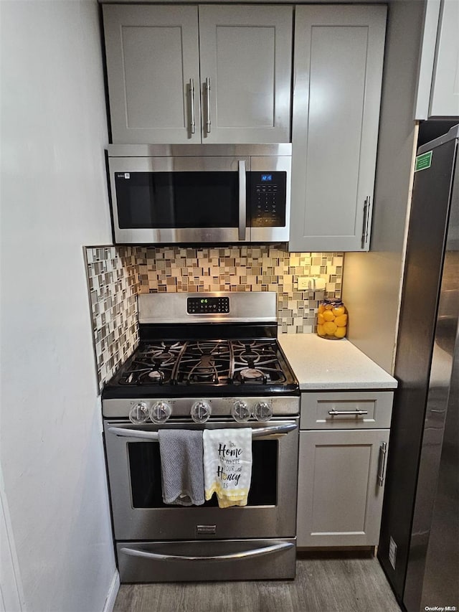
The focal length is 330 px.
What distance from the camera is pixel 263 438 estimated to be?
1373 mm

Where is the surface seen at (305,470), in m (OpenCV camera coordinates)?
(0.34, 0.72, 1.44)

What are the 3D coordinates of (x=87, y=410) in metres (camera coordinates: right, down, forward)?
(-0.52, 0.39, 1.21)

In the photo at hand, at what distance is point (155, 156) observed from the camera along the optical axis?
144cm

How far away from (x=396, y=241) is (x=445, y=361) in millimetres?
522

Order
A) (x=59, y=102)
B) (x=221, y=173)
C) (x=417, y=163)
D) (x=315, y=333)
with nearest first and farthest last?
(x=59, y=102), (x=417, y=163), (x=221, y=173), (x=315, y=333)

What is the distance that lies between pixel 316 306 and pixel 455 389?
95 centimetres

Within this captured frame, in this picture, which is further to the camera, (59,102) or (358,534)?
(358,534)

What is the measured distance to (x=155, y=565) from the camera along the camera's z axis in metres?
1.48

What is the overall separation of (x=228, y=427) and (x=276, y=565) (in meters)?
0.72

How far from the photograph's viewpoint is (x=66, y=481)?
103cm

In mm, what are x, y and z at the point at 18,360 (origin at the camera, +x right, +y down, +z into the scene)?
(-510, 132, 792)

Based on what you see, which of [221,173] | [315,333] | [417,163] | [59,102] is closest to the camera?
[59,102]

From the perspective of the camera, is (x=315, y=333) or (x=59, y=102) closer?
(x=59, y=102)

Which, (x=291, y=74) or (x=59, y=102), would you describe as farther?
(x=291, y=74)

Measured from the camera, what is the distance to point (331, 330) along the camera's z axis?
6.19ft

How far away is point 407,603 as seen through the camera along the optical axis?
1.35 m

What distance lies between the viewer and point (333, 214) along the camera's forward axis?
61.1 inches

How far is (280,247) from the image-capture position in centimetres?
185

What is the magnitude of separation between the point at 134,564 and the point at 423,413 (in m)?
1.41

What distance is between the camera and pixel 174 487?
4.37 feet

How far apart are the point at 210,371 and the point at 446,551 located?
1095 mm

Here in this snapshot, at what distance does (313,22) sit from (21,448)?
73.2 inches
